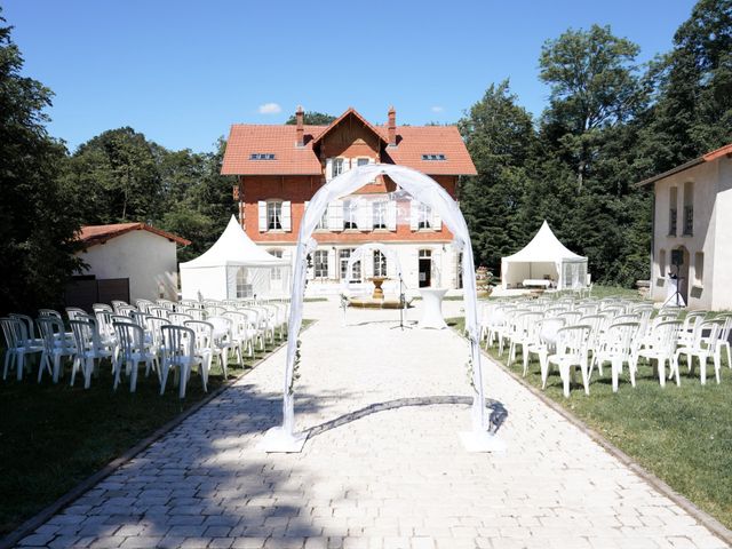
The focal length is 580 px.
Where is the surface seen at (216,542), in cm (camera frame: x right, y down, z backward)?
(-92, 165, -354)

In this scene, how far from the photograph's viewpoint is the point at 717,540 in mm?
3547

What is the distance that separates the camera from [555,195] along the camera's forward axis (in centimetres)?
3828

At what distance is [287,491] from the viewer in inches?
171

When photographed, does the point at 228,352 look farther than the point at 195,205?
No

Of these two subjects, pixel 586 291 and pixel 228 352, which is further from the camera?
pixel 586 291

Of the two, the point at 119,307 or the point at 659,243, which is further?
the point at 659,243

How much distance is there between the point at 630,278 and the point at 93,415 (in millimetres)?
32141

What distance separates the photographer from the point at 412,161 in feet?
103

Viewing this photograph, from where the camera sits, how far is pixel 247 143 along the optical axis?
31.5m

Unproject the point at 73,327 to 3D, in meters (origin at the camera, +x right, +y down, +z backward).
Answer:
(-3.91, 0.71, -7.70)

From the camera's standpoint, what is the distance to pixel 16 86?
15.1m

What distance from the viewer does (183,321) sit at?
8477 mm

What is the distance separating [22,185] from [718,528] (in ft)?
53.9

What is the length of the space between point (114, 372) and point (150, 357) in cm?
89

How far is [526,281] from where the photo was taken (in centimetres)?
3053

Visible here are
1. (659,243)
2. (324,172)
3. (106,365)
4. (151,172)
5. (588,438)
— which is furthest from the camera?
(151,172)

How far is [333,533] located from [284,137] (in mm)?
30232

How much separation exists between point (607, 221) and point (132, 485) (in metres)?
35.6

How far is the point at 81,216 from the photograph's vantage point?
1706 cm

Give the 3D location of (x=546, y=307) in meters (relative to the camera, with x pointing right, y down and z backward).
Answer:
(3.38, 0.61, -10.80)

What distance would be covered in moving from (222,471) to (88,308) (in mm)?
16856

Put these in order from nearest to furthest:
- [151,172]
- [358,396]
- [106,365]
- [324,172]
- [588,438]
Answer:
[588,438]
[358,396]
[106,365]
[324,172]
[151,172]
